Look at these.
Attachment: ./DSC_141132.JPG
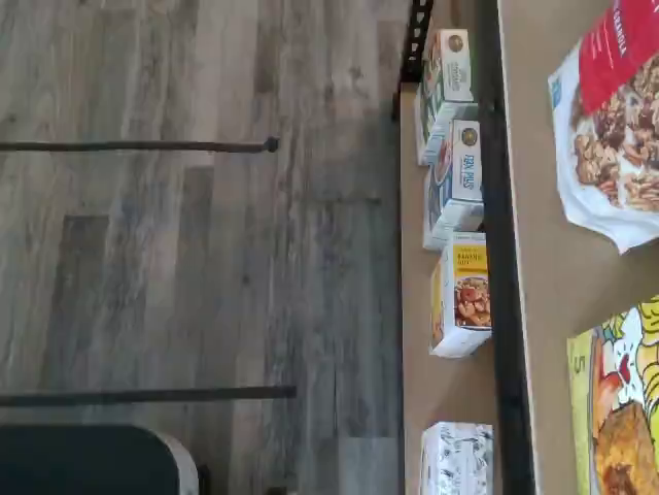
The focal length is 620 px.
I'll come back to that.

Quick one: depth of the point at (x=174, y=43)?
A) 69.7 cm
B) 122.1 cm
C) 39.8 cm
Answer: B)
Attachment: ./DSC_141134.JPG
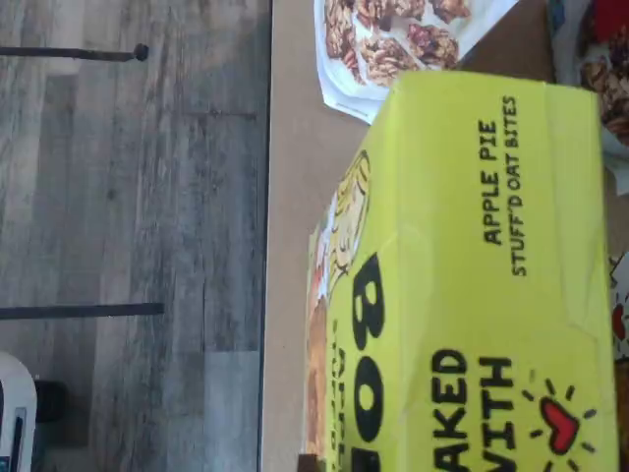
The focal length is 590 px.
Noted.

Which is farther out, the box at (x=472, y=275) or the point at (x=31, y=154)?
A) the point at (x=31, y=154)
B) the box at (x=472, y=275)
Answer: A)
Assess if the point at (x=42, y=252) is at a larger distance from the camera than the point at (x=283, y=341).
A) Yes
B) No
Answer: A)
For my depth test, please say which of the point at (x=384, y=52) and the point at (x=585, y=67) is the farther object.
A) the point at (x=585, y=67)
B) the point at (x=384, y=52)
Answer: A)
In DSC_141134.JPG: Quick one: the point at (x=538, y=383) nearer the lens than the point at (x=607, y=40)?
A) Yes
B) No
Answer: A)
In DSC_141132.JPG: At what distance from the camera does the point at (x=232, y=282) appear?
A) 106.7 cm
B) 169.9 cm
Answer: A)
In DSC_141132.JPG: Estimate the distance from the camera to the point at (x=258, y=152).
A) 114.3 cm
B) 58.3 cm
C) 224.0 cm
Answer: A)
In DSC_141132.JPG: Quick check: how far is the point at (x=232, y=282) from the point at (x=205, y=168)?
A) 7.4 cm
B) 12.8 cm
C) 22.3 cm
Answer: C)
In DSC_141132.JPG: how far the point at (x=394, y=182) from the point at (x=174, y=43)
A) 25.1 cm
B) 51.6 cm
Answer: B)
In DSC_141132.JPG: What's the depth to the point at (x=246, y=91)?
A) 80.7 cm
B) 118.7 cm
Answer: B)
